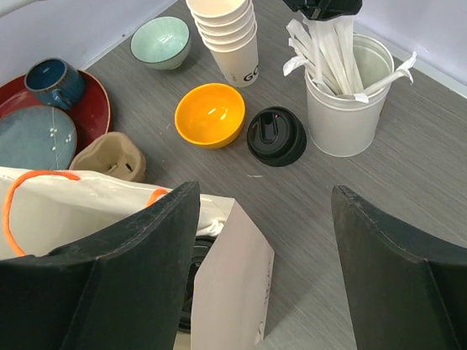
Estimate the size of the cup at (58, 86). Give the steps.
True size: about 9.7 cm
Edges: (36, 64), (76, 103)
Size in pixels = sqrt((76 - 36)^2 + (103 - 64)^2) = 56 px
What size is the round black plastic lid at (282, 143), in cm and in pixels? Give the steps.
True size: about 9.3 cm
Edges: (255, 116), (298, 159)
Size in pixels = sqrt((298 - 255)^2 + (159 - 116)^2) = 61 px
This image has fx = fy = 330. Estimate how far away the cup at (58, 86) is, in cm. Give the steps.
Depth = focal length * true size / size in pixels = 330 * 9.7 / 56 = 57.2 cm
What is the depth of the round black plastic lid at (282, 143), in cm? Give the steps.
Depth = focal length * true size / size in pixels = 330 * 9.3 / 61 = 50.3 cm
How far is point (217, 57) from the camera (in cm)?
51.5
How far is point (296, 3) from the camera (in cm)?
28.9
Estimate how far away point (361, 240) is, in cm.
10.2
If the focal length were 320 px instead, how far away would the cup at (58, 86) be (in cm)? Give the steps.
Depth = focal length * true size / size in pixels = 320 * 9.7 / 56 = 55.4 cm
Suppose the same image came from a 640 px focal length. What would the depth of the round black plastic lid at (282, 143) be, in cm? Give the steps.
Depth = focal length * true size / size in pixels = 640 * 9.3 / 61 = 97.6 cm
